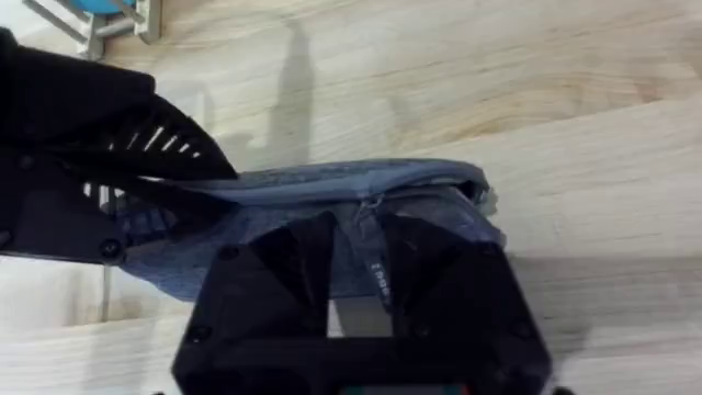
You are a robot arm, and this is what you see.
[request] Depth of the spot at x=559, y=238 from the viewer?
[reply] 232 mm.
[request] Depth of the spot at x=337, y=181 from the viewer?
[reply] 202 mm.
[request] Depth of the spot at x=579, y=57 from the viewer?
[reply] 258 mm.
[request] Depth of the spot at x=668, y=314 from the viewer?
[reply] 207 mm.
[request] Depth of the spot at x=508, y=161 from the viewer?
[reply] 253 mm.
